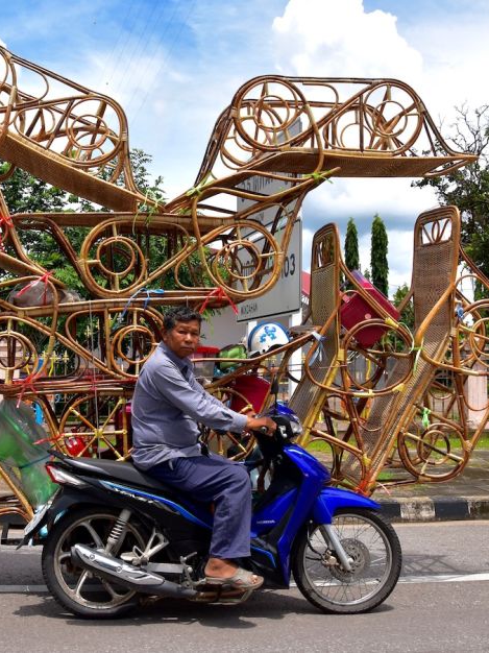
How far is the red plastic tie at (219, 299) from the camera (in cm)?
478.9
